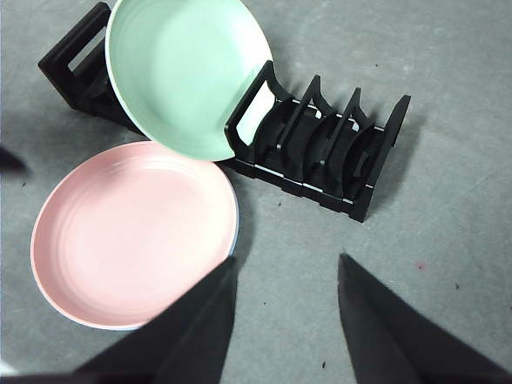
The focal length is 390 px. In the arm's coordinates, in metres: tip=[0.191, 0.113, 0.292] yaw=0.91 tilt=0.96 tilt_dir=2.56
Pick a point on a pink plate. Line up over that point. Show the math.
Pink plate: at (131, 226)
Spot straight below the gripper: (316, 375)
Gap right in the picture ≈ -0.193 m
Gap up in the picture ≈ 0.140 m
Picture right, in the arm's axes = (cos(yaw), sin(yaw)) = (cos(0.91), sin(0.91)) = (0.614, 0.790)
Picture up, in the arm's axes = (-sin(yaw), cos(yaw)) = (-0.790, 0.614)
Move = gap right * picture right + gap up * picture up = -0.193 * (0.614, 0.790) + 0.140 * (-0.790, 0.614) = (-0.229, -0.067) m
Goal = tip + move = (0.191, 0.113) + (-0.229, -0.067) = (-0.038, 0.046) m
Length of the move = sqrt((-0.229)^2 + (-0.067)^2) = 0.239 m
Lined up before moving (within 0.02 m)? 0.239 >= 0.02, so no
